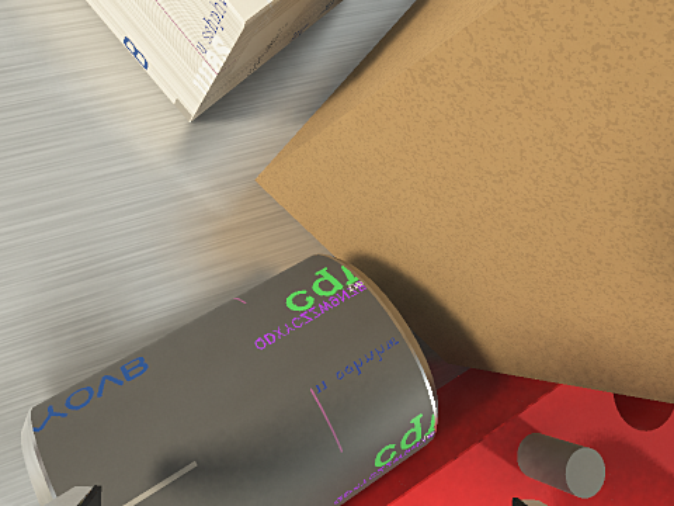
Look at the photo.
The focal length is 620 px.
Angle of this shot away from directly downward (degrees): 23 deg
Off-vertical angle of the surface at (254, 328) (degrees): 38 deg
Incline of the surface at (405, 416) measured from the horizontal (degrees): 22 deg
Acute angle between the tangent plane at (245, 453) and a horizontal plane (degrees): 7 deg
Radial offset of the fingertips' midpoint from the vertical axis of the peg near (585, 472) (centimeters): 10.0cm
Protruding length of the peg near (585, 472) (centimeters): 2.3cm
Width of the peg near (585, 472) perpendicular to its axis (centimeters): 1.5cm
